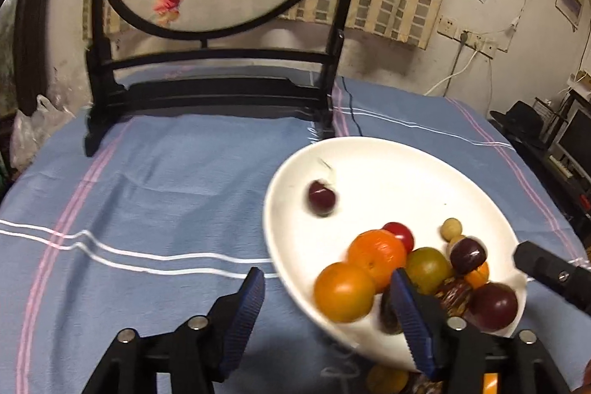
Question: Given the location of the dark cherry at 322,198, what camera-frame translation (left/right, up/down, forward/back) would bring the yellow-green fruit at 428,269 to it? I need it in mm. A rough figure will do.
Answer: 76 mm to the left / 52 mm up / 52 mm forward

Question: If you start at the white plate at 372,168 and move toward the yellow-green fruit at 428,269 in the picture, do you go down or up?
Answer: down

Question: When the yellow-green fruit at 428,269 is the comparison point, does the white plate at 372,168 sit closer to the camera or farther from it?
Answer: farther

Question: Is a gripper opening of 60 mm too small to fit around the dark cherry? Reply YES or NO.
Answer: NO

